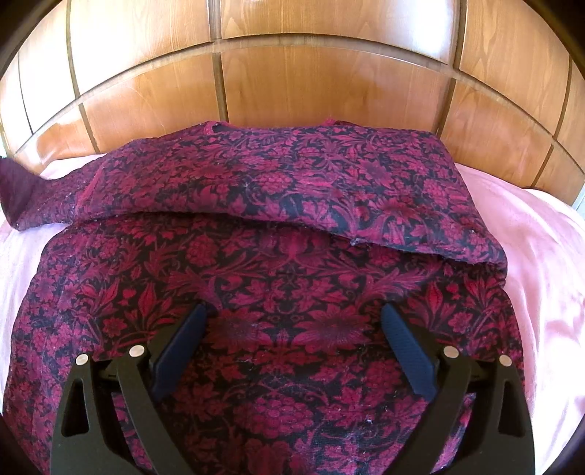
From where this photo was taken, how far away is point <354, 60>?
Its depth is about 10.0 inches.
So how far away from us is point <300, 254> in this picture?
Maybe 5.3 inches.
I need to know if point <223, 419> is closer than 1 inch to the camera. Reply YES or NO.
NO
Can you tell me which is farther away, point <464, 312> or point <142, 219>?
Point <142, 219>, by depth.
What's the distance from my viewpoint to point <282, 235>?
5.6 inches or so.
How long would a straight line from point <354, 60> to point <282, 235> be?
Around 12.6 inches, point to point.
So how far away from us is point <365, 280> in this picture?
4.8 inches from the camera.
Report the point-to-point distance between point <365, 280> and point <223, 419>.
Just about 4.2 inches.
